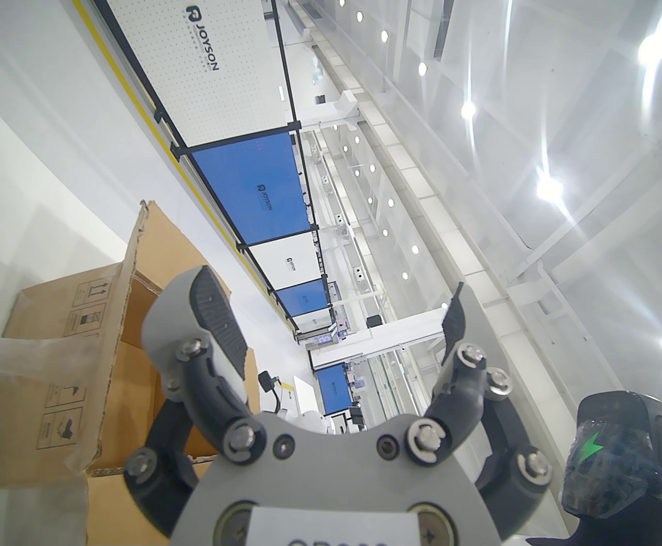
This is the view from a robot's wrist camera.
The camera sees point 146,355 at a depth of 51 cm.
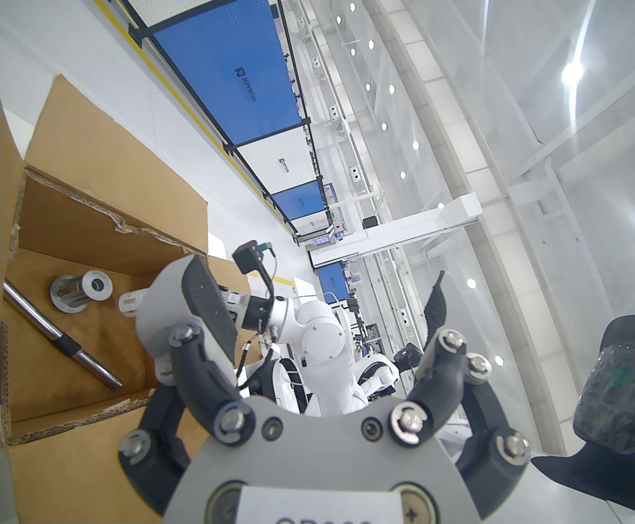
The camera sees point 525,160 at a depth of 408 cm.
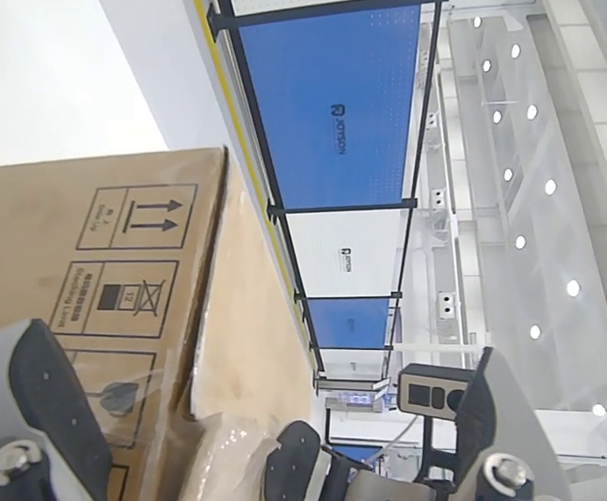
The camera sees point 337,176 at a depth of 316 cm.
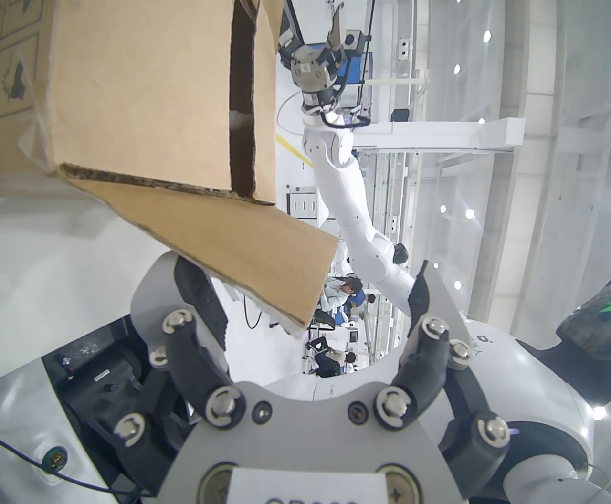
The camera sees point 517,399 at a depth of 28 cm.
